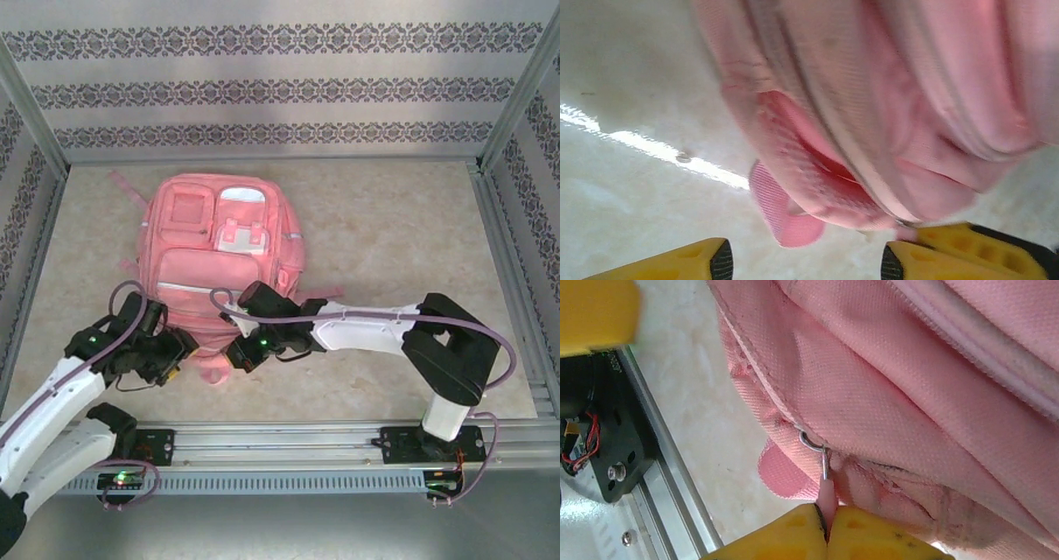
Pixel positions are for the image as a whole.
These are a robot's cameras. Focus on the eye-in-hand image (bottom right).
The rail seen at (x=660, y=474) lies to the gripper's left.
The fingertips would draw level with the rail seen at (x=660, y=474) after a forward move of 115 millimeters.
